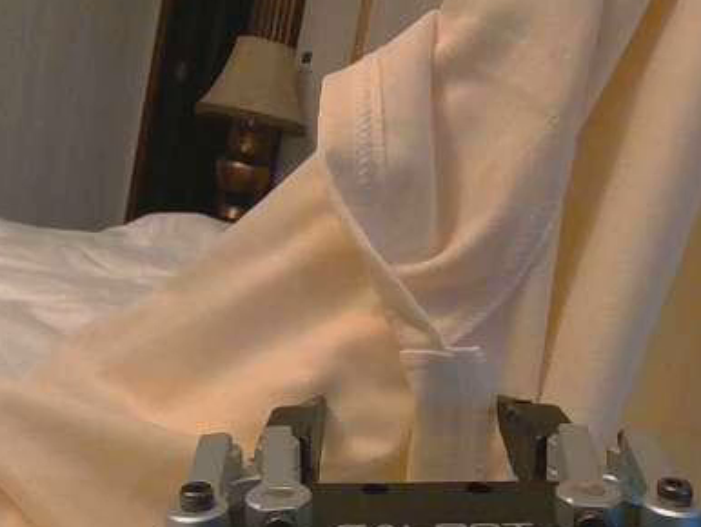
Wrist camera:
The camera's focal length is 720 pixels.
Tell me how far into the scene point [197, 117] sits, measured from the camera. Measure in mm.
~3768 millimeters
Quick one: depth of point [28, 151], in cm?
~356.6 centimeters
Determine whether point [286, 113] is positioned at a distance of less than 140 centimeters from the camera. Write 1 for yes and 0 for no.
0
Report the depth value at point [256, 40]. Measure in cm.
~274.5 centimeters
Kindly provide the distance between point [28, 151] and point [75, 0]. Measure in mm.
~787 millimeters
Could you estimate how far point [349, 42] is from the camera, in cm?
~282.6 centimeters
